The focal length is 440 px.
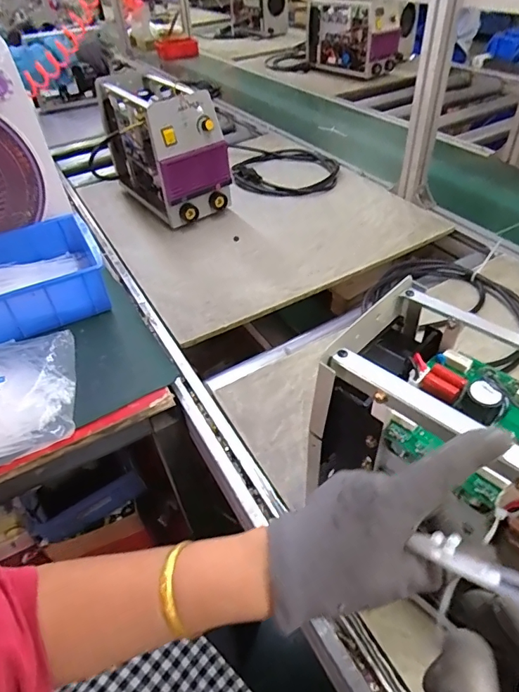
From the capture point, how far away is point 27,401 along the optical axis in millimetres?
555

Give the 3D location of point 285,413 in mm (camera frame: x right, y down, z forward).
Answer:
(35, 89, 585)

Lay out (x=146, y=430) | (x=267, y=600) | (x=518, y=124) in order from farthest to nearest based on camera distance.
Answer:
(x=518, y=124)
(x=146, y=430)
(x=267, y=600)

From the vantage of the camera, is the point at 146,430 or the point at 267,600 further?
the point at 146,430

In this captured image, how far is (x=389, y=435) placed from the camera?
0.338m

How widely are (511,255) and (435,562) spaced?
0.726m

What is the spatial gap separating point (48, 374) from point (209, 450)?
0.238 meters

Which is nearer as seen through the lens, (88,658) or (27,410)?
(88,658)

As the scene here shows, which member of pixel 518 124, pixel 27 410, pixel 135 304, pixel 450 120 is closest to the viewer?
pixel 27 410

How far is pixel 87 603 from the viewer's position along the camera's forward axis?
1.030 feet

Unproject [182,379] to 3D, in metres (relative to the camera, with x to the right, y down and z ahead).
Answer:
(-0.113, 0.049, 0.651)

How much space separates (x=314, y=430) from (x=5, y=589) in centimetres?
25.0

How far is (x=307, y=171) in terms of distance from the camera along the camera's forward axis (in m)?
1.122

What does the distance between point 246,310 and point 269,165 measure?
0.596 m

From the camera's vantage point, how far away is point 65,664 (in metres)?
0.315

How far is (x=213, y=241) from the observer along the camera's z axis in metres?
0.919

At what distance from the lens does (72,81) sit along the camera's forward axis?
1666 mm

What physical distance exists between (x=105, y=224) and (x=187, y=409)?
62.4 centimetres

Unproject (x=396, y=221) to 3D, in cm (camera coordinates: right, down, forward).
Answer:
(28.4, -25.9, 92.2)

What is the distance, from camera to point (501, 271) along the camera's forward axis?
0.784 m

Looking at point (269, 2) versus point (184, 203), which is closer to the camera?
point (184, 203)

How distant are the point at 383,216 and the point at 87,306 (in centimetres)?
61.9

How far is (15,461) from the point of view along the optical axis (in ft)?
1.730
